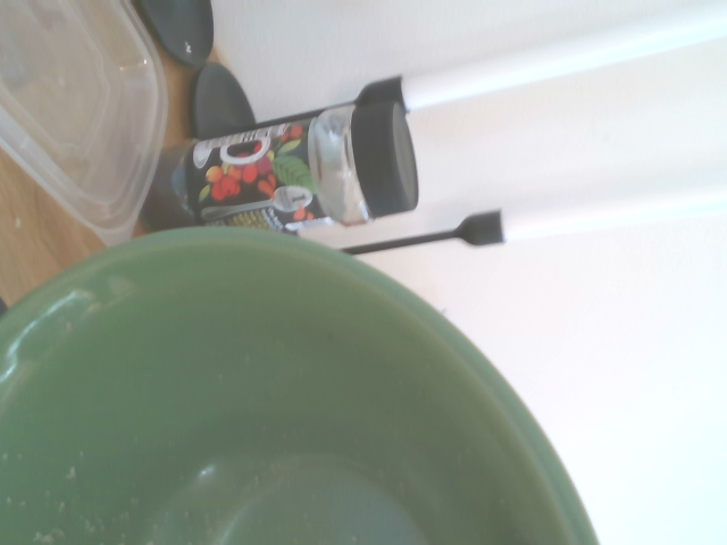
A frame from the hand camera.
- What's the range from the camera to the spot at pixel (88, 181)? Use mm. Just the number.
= 357
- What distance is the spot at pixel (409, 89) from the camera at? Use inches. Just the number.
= 21.7
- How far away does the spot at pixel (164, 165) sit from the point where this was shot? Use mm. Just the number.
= 413
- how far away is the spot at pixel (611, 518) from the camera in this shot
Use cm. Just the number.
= 76.3
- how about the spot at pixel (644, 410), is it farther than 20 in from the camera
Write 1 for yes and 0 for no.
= 1
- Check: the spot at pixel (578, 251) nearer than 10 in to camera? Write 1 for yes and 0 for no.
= 0
